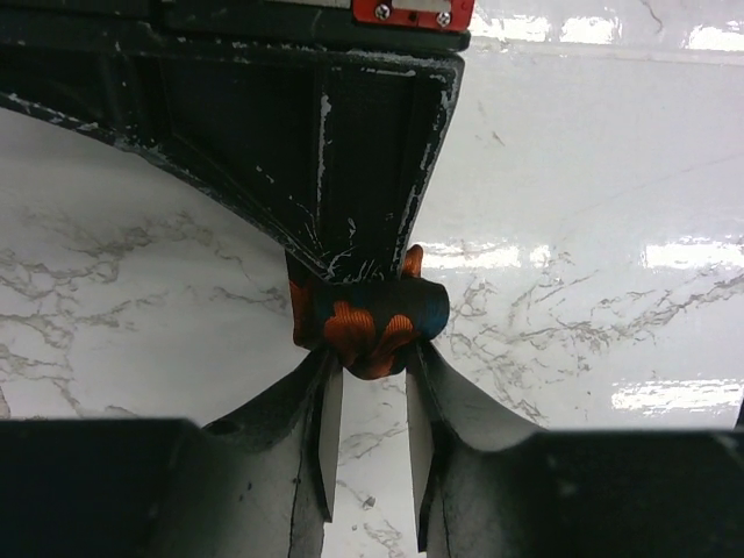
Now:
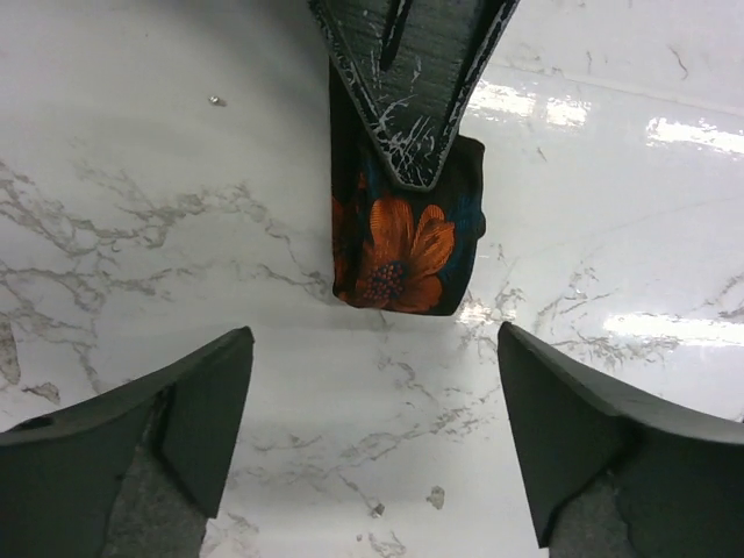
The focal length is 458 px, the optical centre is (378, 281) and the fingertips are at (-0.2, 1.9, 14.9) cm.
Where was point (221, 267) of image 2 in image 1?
[178, 294]
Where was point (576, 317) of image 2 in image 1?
[553, 304]
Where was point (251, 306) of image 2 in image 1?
[214, 327]
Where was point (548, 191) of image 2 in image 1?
[509, 177]
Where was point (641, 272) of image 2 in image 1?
[622, 250]
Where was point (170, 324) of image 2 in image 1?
[139, 353]
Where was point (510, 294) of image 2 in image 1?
[479, 288]
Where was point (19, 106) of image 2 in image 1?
out of view
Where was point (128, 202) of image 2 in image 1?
[75, 242]
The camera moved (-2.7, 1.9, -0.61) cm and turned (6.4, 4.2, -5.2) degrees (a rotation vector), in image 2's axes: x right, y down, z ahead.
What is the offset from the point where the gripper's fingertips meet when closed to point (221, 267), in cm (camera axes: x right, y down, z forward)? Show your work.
In image 1: (178, 294)
Lens distortion: small
With the camera's turn undone = (178, 294) rotated by (-6.4, -4.2, 5.2) degrees = (132, 326)
Parallax in x = 132 - 221 = -89 px
Pixels from centre = 132 - 378 = -246 px
Depth = (focal length * move right - pixels from centre * move ahead) / parallax = (458 * (-2.7) - (-246) * (-0.61)) / (-89) = (-1236.6 - 150.06) / (-89) = -1386.66 / (-89) = 15.6 cm
Right of the camera = (x - centre x) * depth / focal length = (221 - 378) * 15.6 / 458 = -5.3 cm
Down from the camera = (y - centre y) * depth / focal length = (267 - 281) * 15.6 / 458 = -0.5 cm
Offset = (right, down, depth) - fingertips = (-5.3, -0.5, 15.6) - (-0.2, 1.9, 14.9) = (-5.1, -2.4, 0.7) cm
Would the fingertips close on that exact spot? no
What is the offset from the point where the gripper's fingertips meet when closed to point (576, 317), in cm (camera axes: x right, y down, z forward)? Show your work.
In image 1: (553, 304)
Lens distortion: small
With the camera's turn undone = (553, 304) rotated by (-6.4, -4.2, 5.2) degrees = (513, 369)
Parallax in x = 513 - 576 = -63 px
Pixels from centre = 513 - 378 = 135 px
Depth = (focal length * move right - pixels from centre * move ahead) / parallax = (458 * (-2.7) - 135 * (-0.61)) / (-63) = (-1236.6 - (-82.35)) / (-63) = -1154.25 / (-63) = 18.3 cm
Right of the camera = (x - centre x) * depth / focal length = (576 - 378) * 18.3 / 458 = 7.9 cm
Down from the camera = (y - centre y) * depth / focal length = (317 - 281) * 18.3 / 458 = 1.4 cm
Offset = (right, down, depth) - fingertips = (7.9, 1.4, 18.3) - (-0.2, 1.9, 14.9) = (8.1, -0.5, 3.4) cm
Would the fingertips close on that exact spot? no
